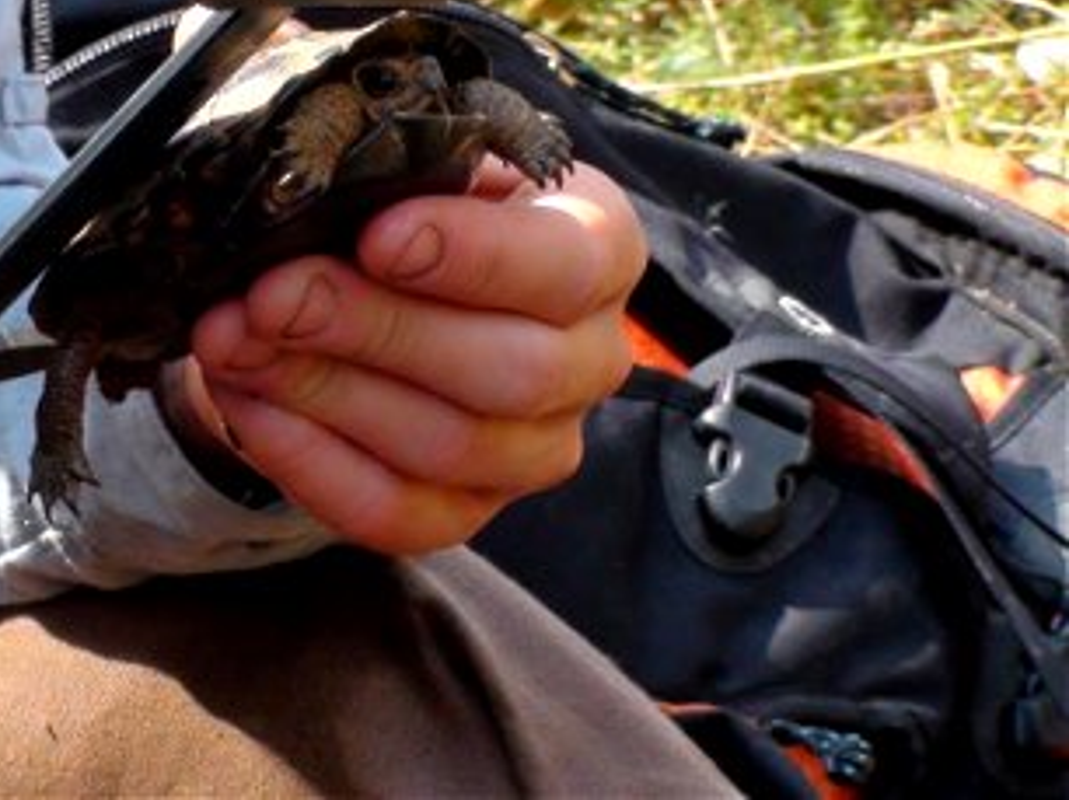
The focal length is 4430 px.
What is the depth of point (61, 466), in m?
0.857
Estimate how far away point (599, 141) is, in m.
1.195
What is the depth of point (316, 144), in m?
0.795
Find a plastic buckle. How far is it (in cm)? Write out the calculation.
Pixel: (752, 455)
Edge pixels: (742, 546), (763, 379)
Size in pixels = √((763 − 742)² + (546 − 379)²) = 168 px
Physical size ≈ 4.1 cm
Distance from the camera = focal length × physical size / size in pixels = 4430 × 4.1 / 168 = 108.1 cm
